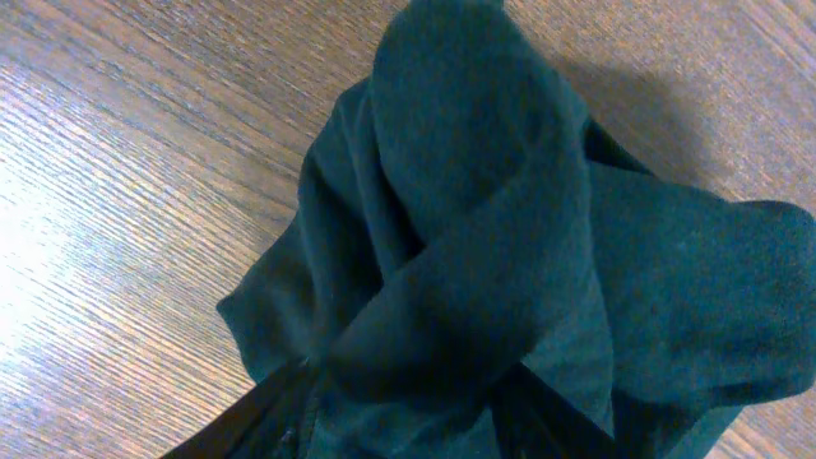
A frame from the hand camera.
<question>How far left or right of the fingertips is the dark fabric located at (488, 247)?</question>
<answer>Right: 0.6 inches.</answer>
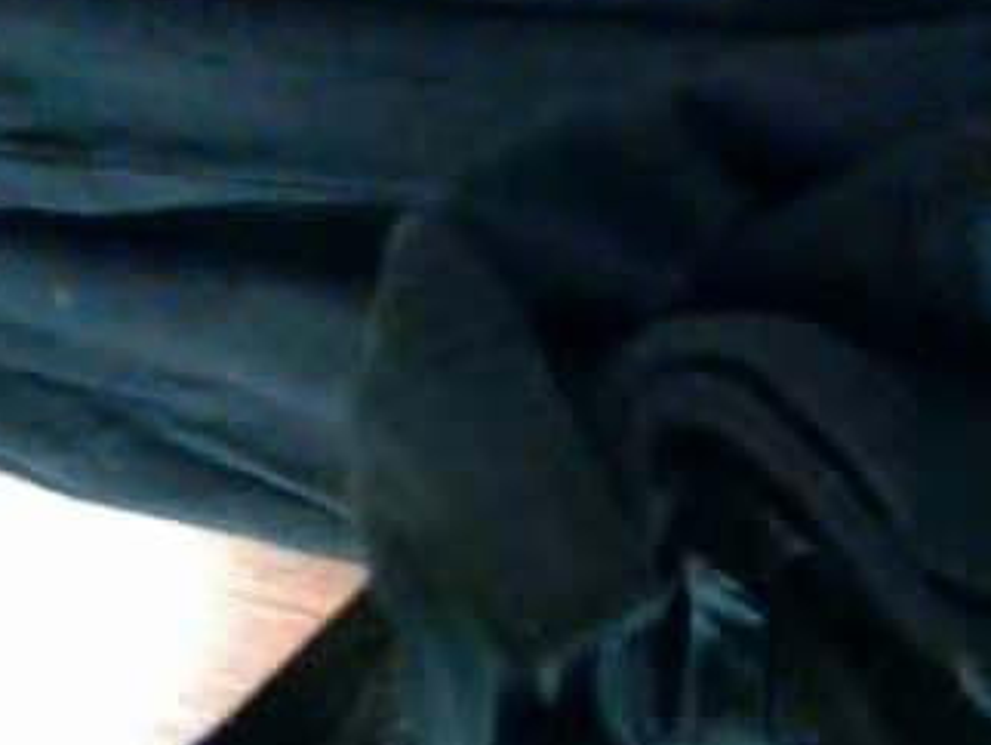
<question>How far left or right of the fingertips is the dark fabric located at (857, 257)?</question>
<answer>Right: 1.0 inches.</answer>
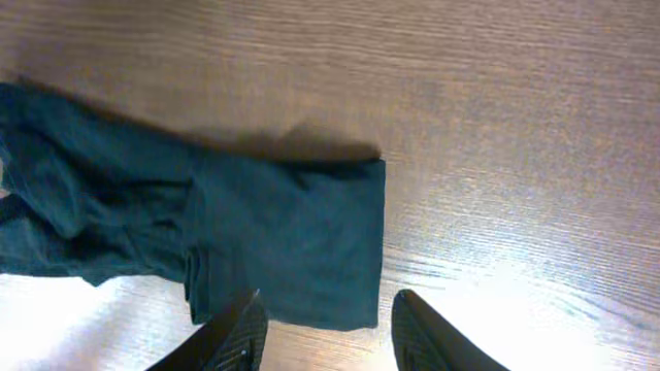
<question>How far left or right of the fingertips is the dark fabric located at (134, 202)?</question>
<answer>Left: 6.7 inches.</answer>
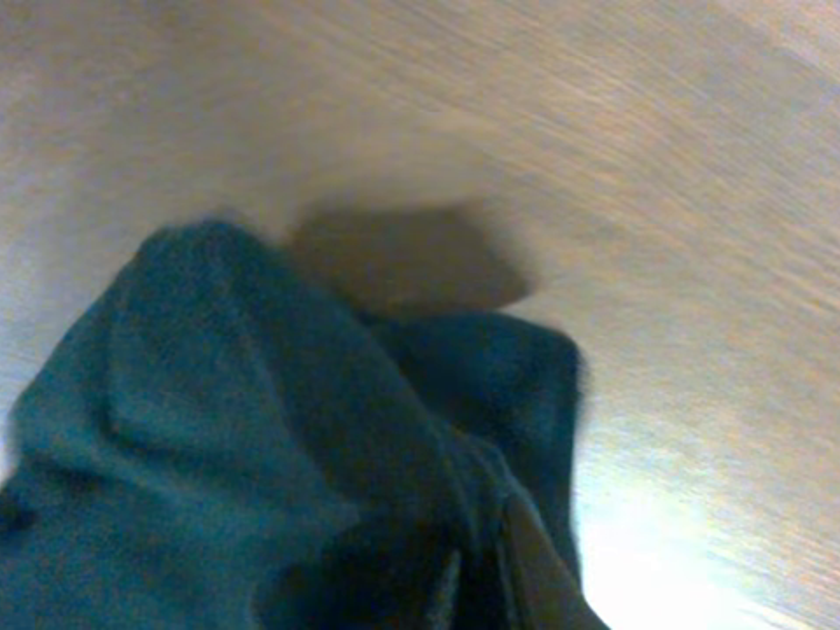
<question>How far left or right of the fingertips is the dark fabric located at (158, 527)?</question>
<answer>Left: 4.1 inches.</answer>
